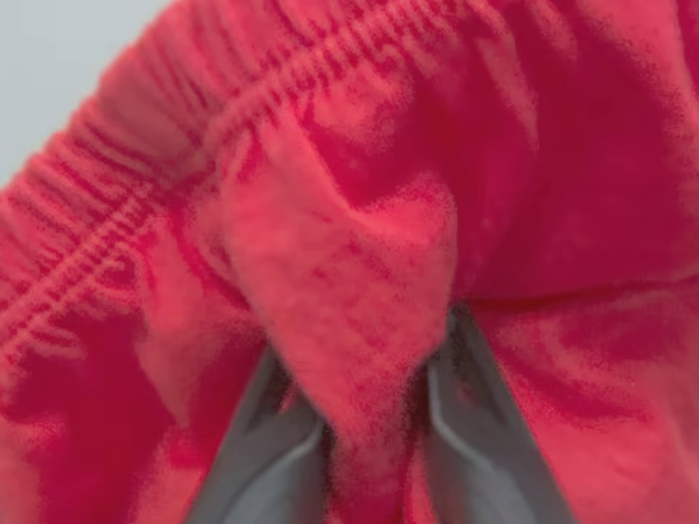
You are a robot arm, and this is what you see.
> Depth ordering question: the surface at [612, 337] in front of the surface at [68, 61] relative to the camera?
Yep
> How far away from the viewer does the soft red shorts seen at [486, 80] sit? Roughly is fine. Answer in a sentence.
That's 81 mm.
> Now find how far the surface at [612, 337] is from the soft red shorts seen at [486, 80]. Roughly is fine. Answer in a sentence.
My estimate is 40 mm.
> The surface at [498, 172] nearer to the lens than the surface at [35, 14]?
Yep
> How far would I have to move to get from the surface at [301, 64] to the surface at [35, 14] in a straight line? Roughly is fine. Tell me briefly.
About 451 mm, straight-line.
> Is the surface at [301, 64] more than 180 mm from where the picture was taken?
Nope
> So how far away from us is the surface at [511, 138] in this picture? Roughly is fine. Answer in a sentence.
It's 84 mm away.
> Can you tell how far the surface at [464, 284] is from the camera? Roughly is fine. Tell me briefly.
About 95 mm from the camera.
